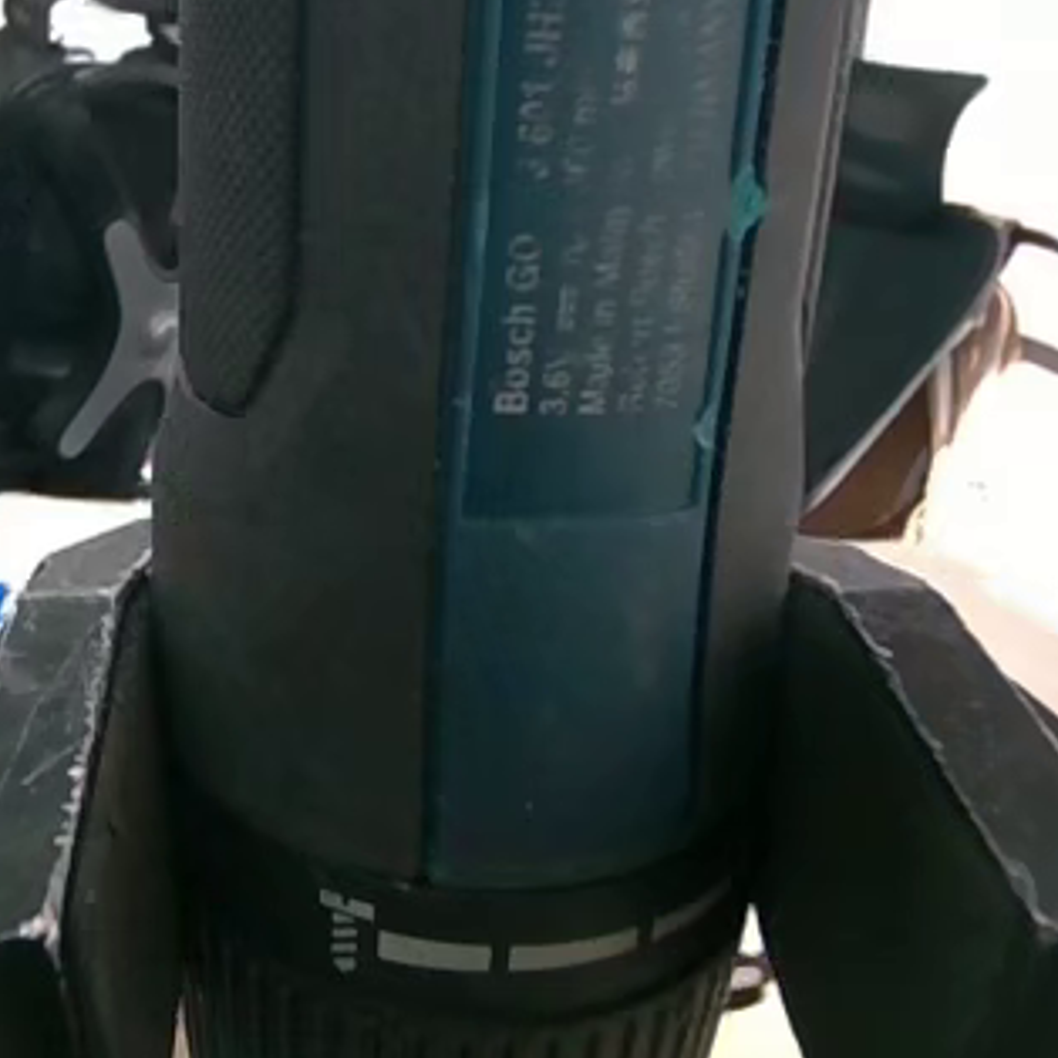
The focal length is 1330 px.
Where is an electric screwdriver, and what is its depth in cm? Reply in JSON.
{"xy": [523, 11], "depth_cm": 5.8}
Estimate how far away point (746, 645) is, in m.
0.073
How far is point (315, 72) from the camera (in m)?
0.061
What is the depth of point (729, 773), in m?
0.076
